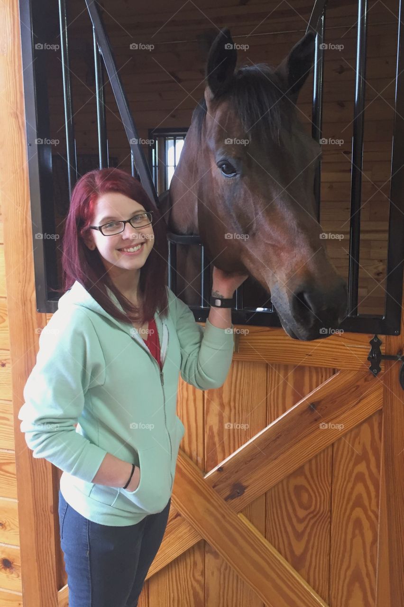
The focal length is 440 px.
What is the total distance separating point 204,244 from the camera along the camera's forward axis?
3.28ft

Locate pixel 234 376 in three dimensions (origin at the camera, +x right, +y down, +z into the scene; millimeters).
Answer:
(88, 199, 1195)

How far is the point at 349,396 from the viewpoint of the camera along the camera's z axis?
3.61 ft

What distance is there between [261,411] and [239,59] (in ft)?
7.00

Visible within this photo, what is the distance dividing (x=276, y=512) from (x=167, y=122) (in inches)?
95.9

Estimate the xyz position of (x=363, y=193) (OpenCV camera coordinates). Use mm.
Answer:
(968, -658, 2641)

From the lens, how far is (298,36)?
2.39m

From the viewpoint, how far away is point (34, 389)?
78cm

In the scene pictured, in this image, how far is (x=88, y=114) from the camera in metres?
2.90

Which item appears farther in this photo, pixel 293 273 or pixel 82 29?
pixel 82 29

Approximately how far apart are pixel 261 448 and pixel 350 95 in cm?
217

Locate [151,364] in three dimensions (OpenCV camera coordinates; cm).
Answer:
(-10, 12, 88)

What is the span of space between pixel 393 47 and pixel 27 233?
220 centimetres

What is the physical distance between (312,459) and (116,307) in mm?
677

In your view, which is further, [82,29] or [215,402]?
[82,29]

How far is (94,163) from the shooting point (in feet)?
10.0

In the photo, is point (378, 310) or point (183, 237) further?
point (378, 310)

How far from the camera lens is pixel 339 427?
43.8 inches

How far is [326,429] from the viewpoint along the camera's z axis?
1.12m

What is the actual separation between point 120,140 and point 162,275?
2.26 m

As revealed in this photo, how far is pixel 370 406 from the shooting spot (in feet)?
3.58

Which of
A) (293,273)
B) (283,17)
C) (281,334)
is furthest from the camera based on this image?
(283,17)

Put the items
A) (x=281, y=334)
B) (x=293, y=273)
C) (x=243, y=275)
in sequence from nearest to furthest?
(x=293, y=273)
(x=243, y=275)
(x=281, y=334)
